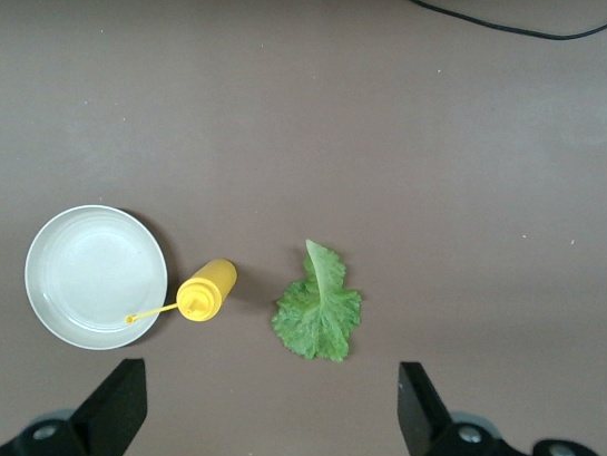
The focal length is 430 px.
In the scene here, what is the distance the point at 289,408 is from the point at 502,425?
29.8 centimetres

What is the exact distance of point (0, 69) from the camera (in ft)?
1.936

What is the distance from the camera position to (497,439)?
105 mm

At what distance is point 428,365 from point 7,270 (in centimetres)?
61.1

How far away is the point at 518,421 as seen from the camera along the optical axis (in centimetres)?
59.9

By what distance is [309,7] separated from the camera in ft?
1.844

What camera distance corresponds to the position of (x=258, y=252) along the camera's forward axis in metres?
0.596

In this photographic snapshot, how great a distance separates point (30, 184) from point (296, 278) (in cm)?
39.8

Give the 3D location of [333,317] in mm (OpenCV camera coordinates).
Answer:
(40, 119, 581)

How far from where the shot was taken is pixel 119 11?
574 mm

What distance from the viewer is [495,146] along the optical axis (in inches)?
22.35

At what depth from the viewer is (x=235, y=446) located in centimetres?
62.2

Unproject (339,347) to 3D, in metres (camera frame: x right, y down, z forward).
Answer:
(0.048, 0.161, 0.587)

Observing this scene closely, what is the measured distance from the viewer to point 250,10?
0.566 m

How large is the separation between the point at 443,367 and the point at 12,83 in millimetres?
717

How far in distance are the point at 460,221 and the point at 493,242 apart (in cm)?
5.3

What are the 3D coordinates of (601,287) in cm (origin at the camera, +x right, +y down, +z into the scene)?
(40.2, 8.0, 57.7)

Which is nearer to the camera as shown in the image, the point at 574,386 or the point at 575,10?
the point at 575,10

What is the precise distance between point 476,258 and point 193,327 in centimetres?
40.1
